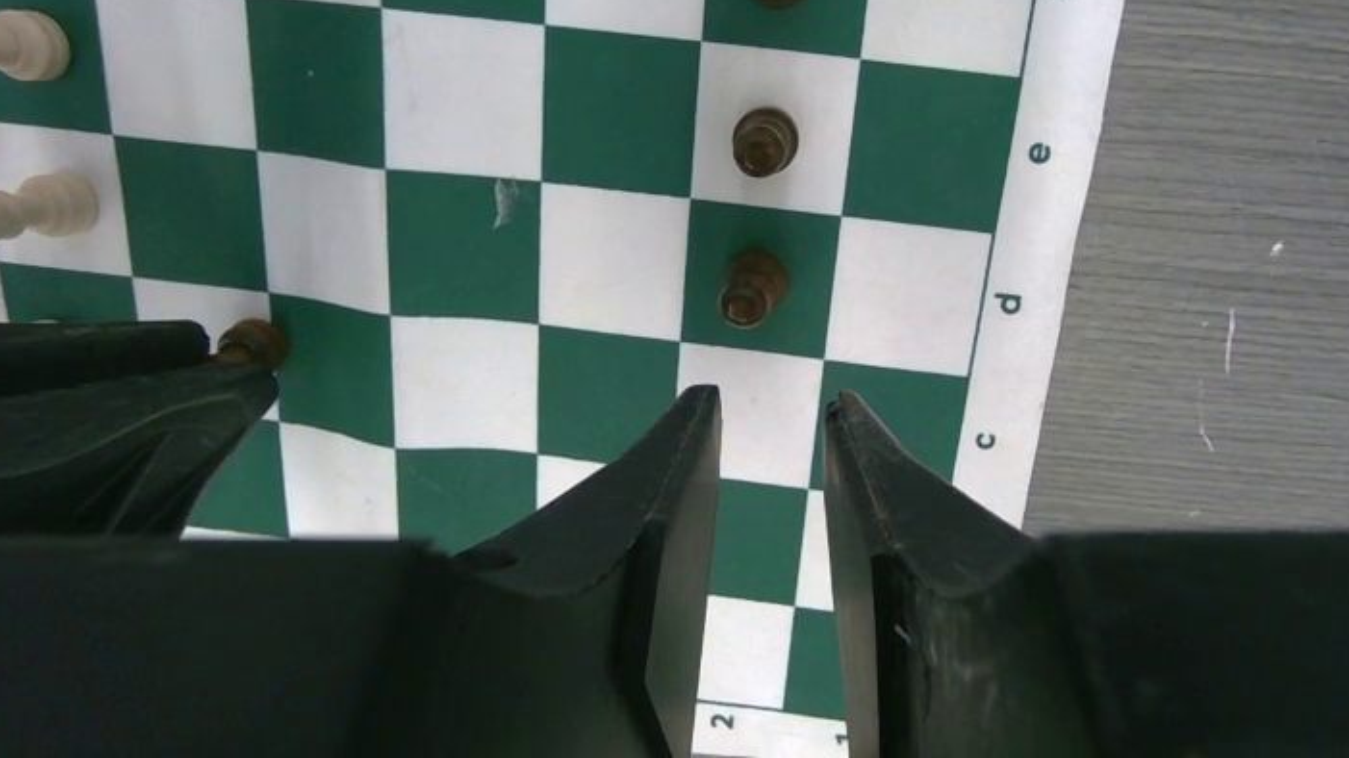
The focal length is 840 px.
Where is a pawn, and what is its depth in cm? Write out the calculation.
Pixel: (20, 35)
Edges: (24, 12), (24, 79)
Size in pixels = 79 - 12 = 67 px
True size: about 1.5 cm
Distance = focal length * true size / size in pixels = 840 * 1.5 / 67 = 18.8 cm
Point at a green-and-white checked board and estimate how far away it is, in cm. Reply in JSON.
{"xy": [433, 50], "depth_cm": 19.6}
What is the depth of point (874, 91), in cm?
19.3
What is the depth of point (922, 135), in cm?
19.6
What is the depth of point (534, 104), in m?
0.199
